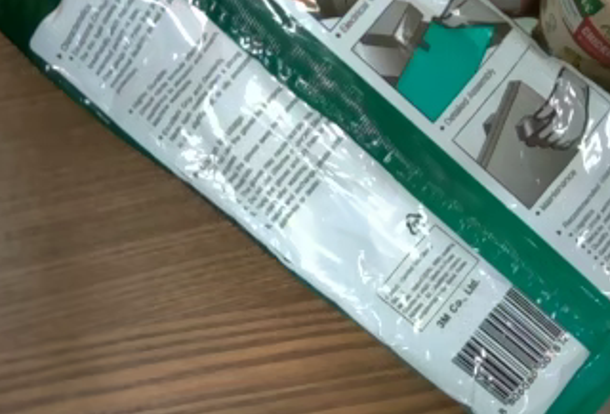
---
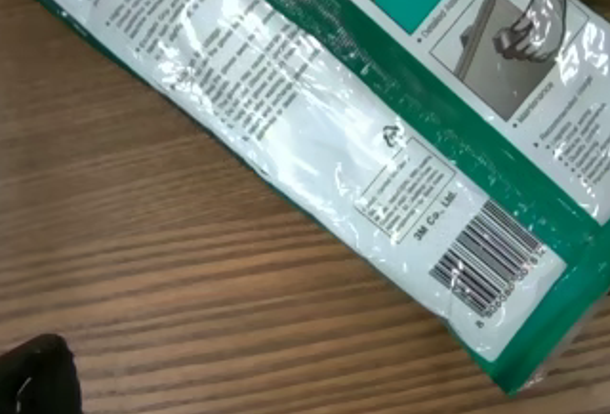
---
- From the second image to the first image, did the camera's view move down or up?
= up
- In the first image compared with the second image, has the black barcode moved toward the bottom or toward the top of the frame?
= toward the bottom
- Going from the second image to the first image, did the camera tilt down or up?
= up
